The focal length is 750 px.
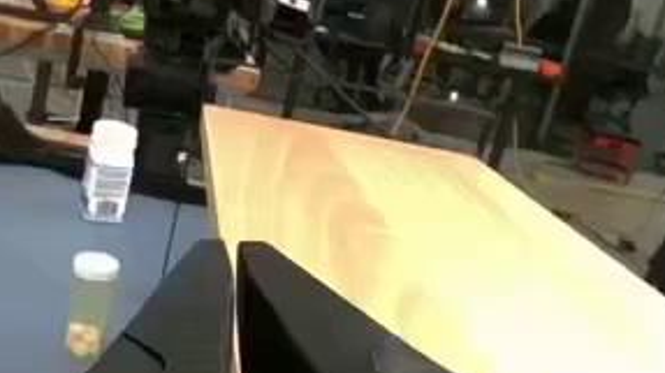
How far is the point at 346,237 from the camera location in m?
0.320

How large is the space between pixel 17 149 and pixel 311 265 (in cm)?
53.6

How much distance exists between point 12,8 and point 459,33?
3266 mm

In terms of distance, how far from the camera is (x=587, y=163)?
4909 mm

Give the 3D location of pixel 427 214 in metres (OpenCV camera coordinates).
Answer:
(0.044, 0.013, 0.383)

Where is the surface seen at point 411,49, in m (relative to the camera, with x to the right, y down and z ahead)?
(0.425, -0.780, 4.423)

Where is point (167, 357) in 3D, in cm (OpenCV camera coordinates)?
(-1.5, 1.6, 6.9)

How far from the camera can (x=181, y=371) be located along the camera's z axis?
0.067m

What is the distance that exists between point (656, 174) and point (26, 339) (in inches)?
197.00

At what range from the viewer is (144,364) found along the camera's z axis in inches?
2.66

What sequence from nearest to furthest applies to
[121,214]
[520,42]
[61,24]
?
[121,214] → [61,24] → [520,42]

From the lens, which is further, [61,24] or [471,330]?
[61,24]

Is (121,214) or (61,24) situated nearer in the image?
(121,214)

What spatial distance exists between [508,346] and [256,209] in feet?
0.381

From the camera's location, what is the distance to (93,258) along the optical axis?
433 millimetres

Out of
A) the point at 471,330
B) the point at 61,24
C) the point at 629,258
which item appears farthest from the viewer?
the point at 629,258

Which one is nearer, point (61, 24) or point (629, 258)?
point (61, 24)

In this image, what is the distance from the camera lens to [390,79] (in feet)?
14.432

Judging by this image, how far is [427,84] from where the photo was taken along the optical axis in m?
4.388

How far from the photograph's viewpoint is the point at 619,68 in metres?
4.814

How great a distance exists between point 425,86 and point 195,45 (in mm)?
3757

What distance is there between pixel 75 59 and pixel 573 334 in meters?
1.457

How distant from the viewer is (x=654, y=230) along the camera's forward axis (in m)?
4.360
